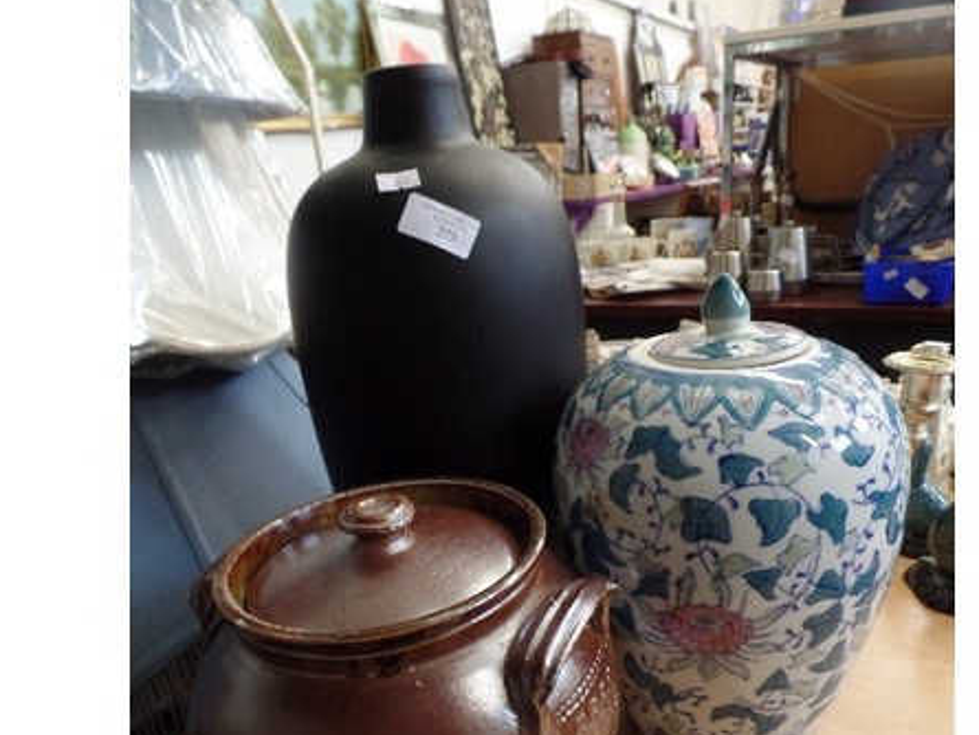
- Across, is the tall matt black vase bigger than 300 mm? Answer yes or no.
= No.
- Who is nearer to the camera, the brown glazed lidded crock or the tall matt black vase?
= brown glazed lidded crock
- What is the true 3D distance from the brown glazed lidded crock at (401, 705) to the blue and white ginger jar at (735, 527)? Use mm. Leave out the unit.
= 212
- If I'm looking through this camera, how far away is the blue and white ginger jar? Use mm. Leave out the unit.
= 661
